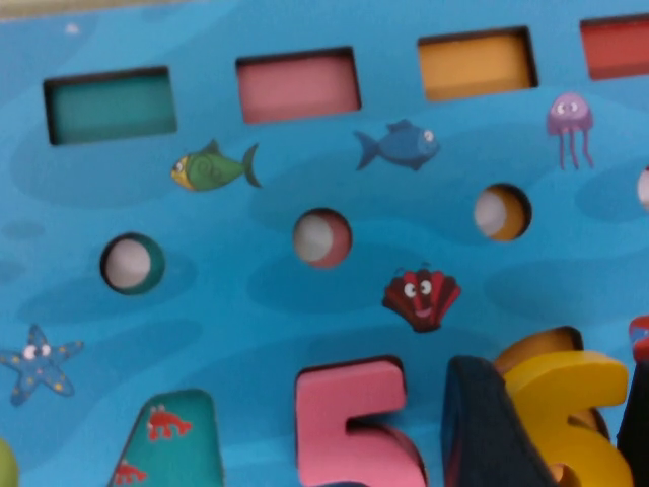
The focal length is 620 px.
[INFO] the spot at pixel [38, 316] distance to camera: 11cm
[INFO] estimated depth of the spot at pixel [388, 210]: 12cm
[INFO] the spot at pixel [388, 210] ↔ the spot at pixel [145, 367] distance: 5cm
